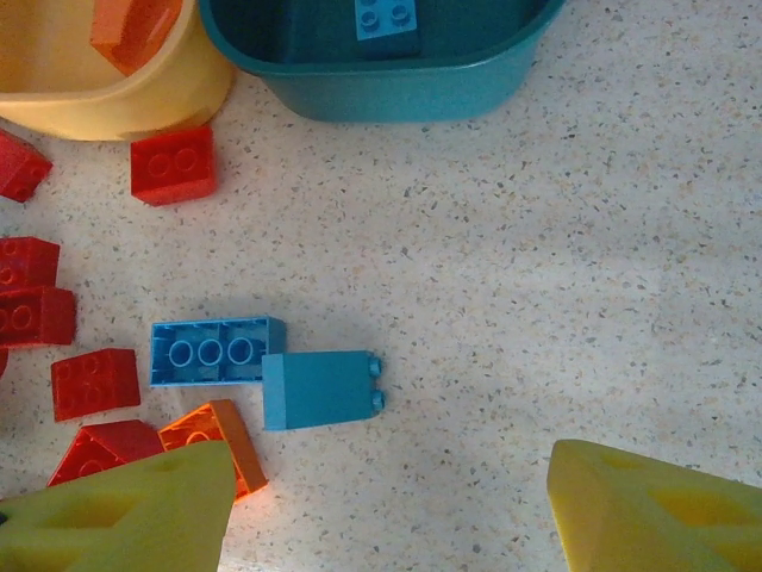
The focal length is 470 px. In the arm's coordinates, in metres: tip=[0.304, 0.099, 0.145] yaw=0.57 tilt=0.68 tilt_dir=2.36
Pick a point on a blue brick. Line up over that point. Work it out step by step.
Blue brick: pixel (318, 387)
Where the gripper would land: (437, 420)
Gap right in the picture ≈ -0.048 m
Gap up in the picture ≈ 0.015 m
Picture right, in the arm's axes = (cos(yaw), sin(yaw)) = (cos(0.57), sin(0.57)) = (0.842, 0.540)
Picture up, in the arm's axes = (-sin(yaw), cos(yaw)) = (-0.540, 0.842)
Move = gap right × picture right + gap up × picture up = -0.048 × (0.842, 0.540) + 0.015 × (-0.540, 0.842) = (-0.049, -0.013) m
New position = tip + move = (0.304, 0.099) + (-0.049, -0.013) = (0.255, 0.086) m
Length of the move = √((-0.049)² + (-0.013)²) = 0.051 m
Already lined up (within 0.02 m)? 0.051 ≥ 0.02, so no
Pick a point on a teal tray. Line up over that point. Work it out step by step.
Teal tray: pixel (298, 44)
Where the gripper would land: (437, 420)
Gap right in the picture ≈ -0.075 m
Gap up in the picture ≈ 0.212 m
Picture right, in the arm's axes = (cos(yaw), sin(yaw)) = (cos(0.57), sin(0.57)) = (0.842, 0.540)
Picture up, in the arm's axes = (-sin(yaw), cos(yaw)) = (-0.540, 0.842)
Move = gap right × picture right + gap up × picture up = -0.075 × (0.842, 0.540) + 0.212 × (-0.540, 0.842) = (-0.178, 0.138) m
New position = tip + move = (0.304, 0.099) + (-0.178, 0.138) = (0.126, 0.237) m
Length of the move = √((-0.178)² + 0.138²) = 0.225 m
Already lined up (within 0.02 m)? 0.225 ≥ 0.02, so no
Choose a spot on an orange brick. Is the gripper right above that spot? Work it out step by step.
Orange brick: pixel (216, 422)
Where the gripper would land: (437, 420)
Gap right in the picture ≈ -0.106 m
Gap up in the picture ≈ -0.001 m
Picture right, in the arm's axes = (cos(yaw), sin(yaw)) = (cos(0.57), sin(0.57)) = (0.842, 0.540)
Picture up, in the arm's axes = (-sin(yaw), cos(yaw)) = (-0.540, 0.842)
Move = gap right × picture right + gap up × picture up = -0.106 × (0.842, 0.540) + (-0.001) × (-0.540, 0.842) = (-0.089, -0.058) m
New position = tip + move = (0.304, 0.099) + (-0.089, -0.058) = (0.215, 0.041) m
Length of the move = √((-0.089)² + (-0.058)²) = 0.106 m
Lined up (within 0.02 m)? 0.106 ≥ 0.02, so no
